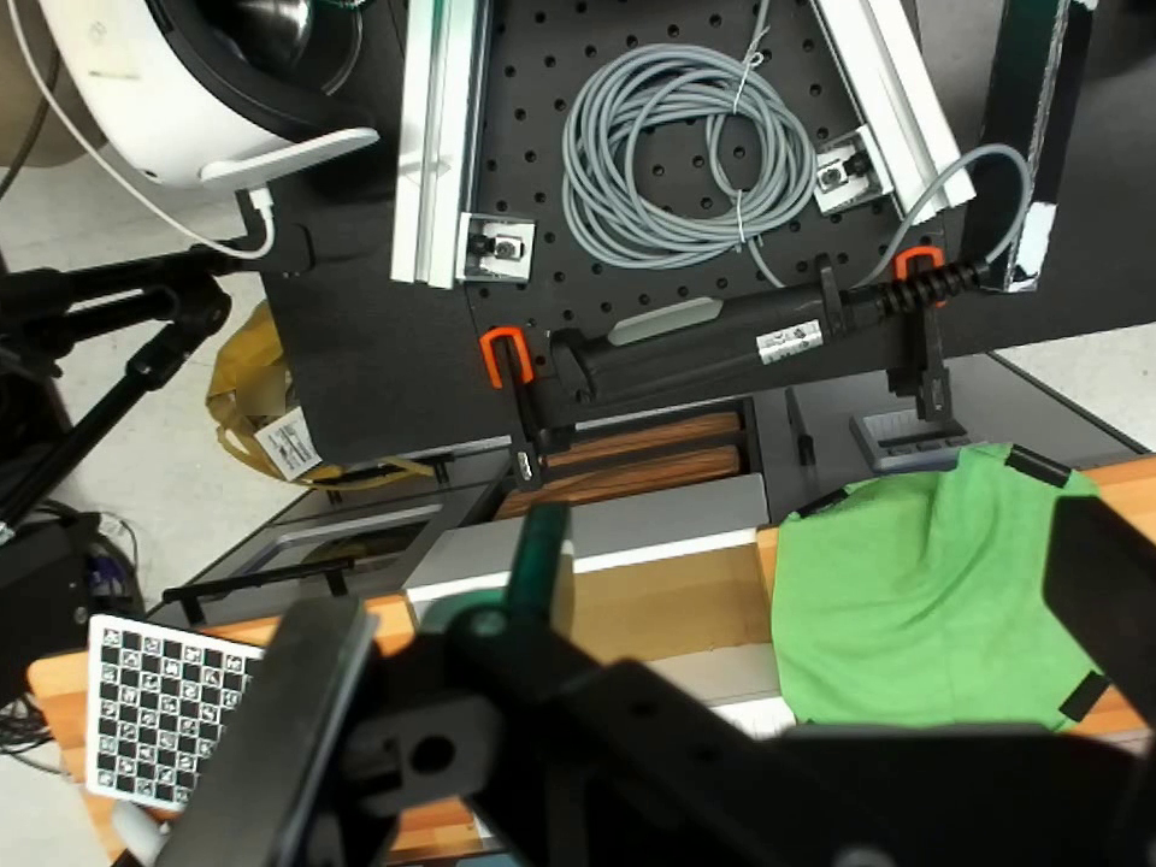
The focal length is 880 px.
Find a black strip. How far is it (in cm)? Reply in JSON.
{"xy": [1027, 461], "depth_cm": 74.0}
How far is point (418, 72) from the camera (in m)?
0.653
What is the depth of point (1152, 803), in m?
0.076
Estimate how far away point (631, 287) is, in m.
0.715
